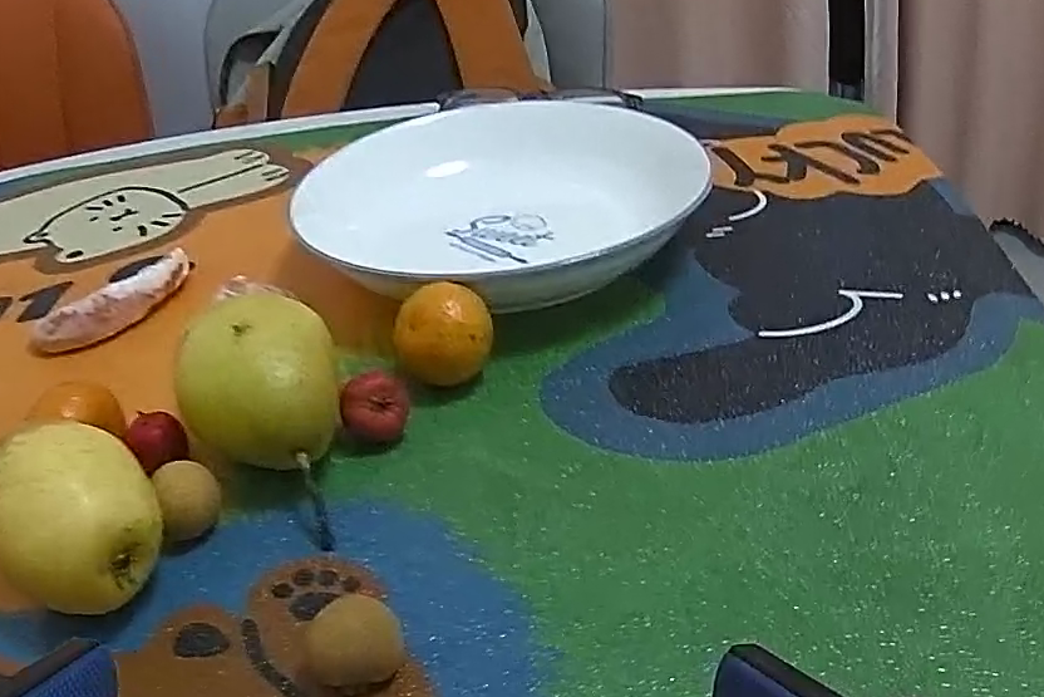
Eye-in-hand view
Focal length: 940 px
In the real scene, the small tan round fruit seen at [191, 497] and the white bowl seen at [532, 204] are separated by 10.1 in, point to point.
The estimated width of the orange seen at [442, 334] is 1.5 in.
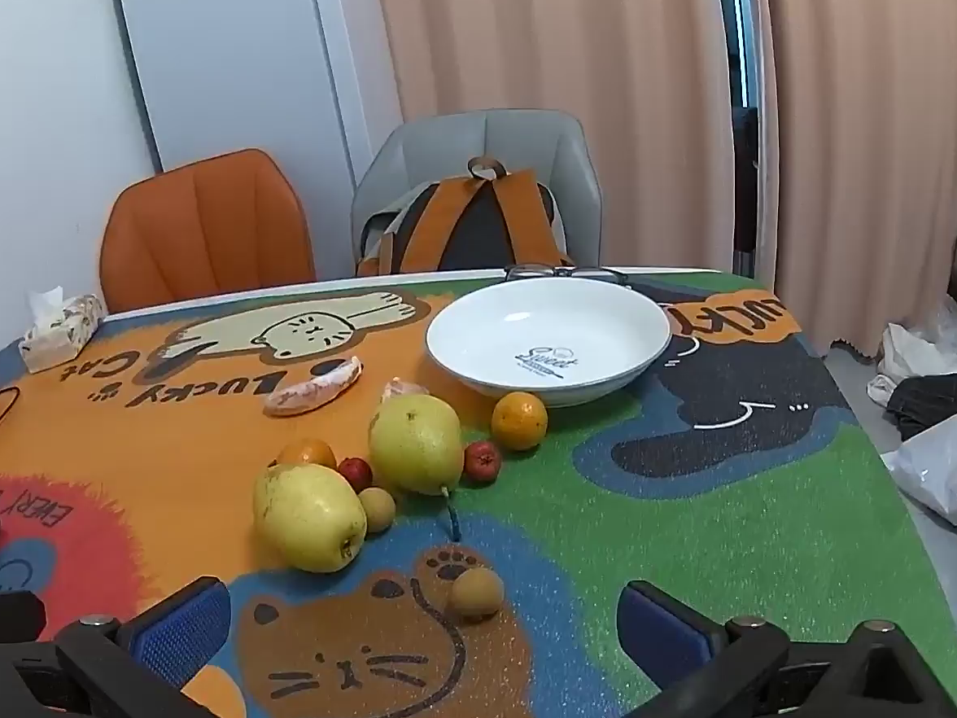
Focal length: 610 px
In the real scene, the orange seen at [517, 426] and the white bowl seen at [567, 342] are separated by 6.4 in, point to point.
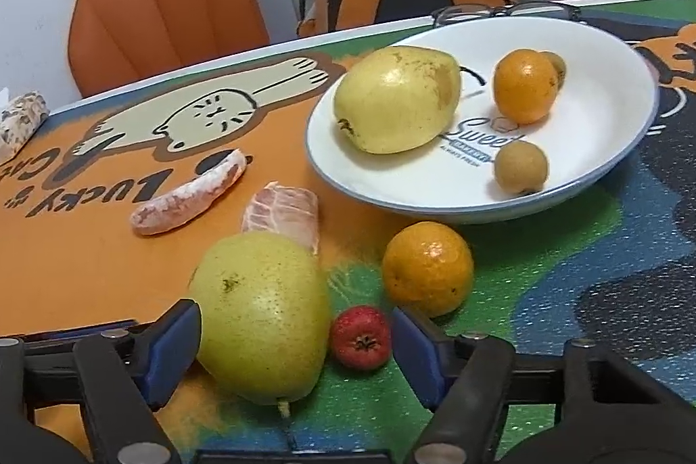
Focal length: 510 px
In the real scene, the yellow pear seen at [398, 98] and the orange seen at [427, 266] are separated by 4.3 in, point to point.
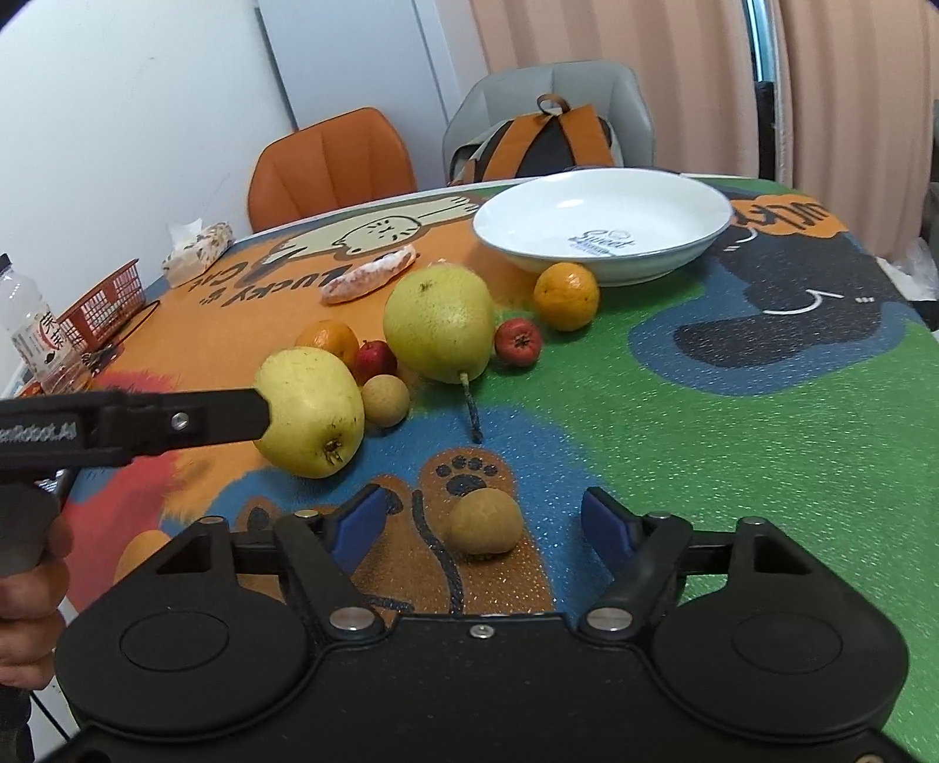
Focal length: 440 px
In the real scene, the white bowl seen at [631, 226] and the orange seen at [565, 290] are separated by 6.3 in, point to point.
